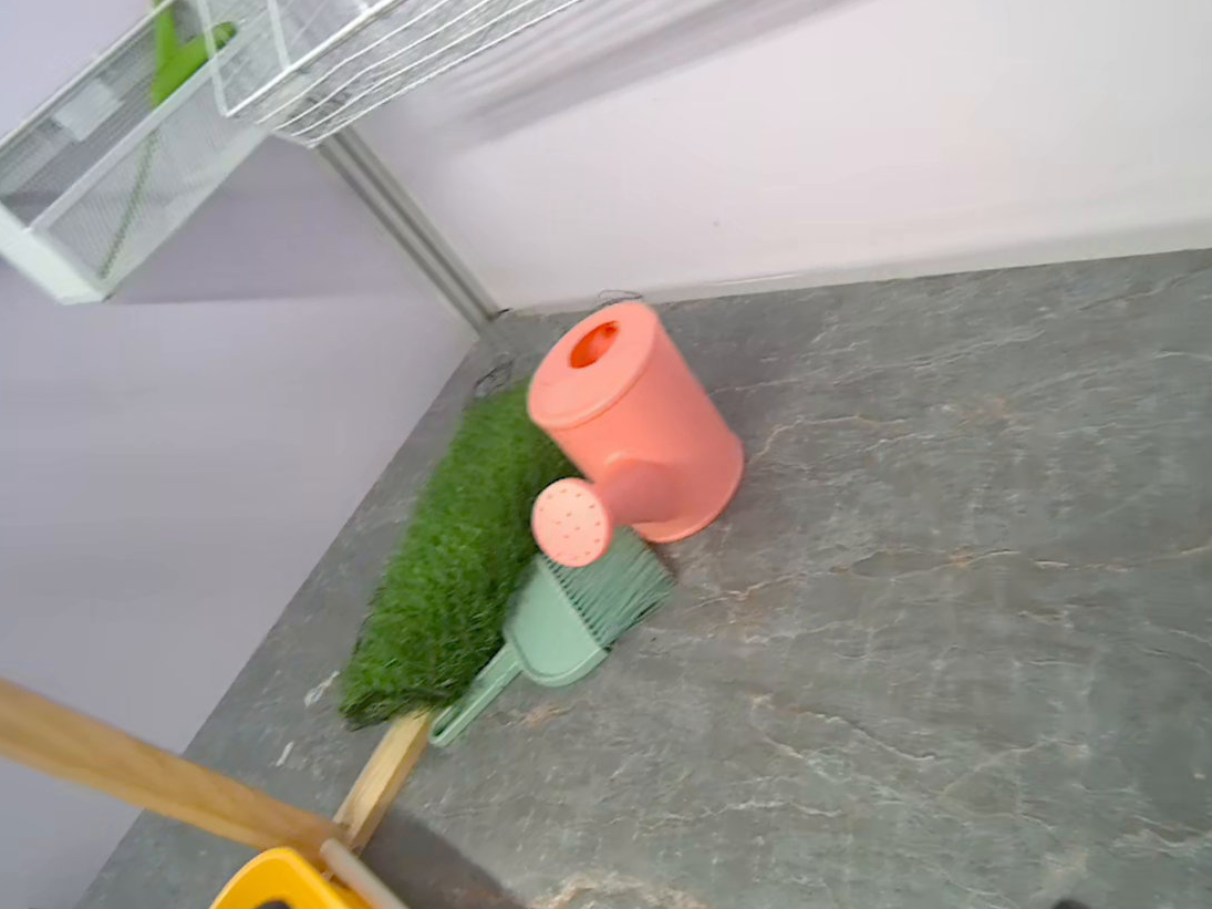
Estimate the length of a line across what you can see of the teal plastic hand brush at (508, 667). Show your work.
Physical size ≈ 20.1 cm
Opposite edges: (432, 742), (640, 540)
Size in the image = sqrt((640 - 432)^2 + (742 - 540)^2) = 290 px
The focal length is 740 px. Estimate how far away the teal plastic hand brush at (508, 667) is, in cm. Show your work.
Depth = focal length * physical size / size in the image = 740 * 20.1 / 290 = 51.3 cm
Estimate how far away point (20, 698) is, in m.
0.353
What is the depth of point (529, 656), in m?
0.506
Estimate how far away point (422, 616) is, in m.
0.522
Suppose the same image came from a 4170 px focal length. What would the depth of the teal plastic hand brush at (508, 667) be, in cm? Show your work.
Depth = focal length * physical size / size in the image = 4170 * 20.1 / 290 = 289.0 cm
